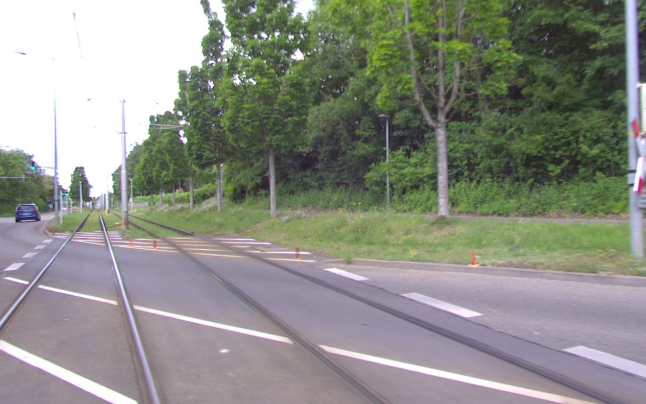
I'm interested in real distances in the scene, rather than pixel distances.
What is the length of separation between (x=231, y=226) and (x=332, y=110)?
7250 millimetres

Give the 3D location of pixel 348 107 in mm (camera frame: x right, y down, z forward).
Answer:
(1192, -4197, 22176)

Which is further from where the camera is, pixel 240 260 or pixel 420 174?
pixel 420 174

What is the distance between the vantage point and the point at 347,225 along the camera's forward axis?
14741 mm

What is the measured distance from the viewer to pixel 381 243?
1167 centimetres

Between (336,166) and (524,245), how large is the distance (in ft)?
56.4

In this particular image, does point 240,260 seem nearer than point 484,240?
No

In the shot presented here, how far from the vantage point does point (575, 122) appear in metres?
14.1

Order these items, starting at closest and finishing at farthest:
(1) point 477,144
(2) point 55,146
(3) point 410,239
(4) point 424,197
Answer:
(3) point 410,239
(1) point 477,144
(4) point 424,197
(2) point 55,146

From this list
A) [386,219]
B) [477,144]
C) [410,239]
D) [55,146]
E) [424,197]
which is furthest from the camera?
[55,146]

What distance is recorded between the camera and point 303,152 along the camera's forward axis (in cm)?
3138

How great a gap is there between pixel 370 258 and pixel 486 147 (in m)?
8.97

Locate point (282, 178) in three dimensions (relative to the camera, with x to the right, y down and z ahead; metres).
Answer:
(-2.88, -1.70, 35.67)

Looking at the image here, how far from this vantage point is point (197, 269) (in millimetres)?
10499

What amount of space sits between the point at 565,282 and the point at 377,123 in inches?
687

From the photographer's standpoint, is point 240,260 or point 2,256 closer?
point 240,260

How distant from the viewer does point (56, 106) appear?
31256 mm

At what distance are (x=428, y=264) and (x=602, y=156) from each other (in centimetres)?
997

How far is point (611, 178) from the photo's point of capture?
43.5 feet

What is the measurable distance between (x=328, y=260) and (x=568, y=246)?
16.0 ft

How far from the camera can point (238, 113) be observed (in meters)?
20.1

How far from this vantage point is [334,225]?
49.4ft

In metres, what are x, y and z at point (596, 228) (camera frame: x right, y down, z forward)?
(5.41, 0.50, 9.38)
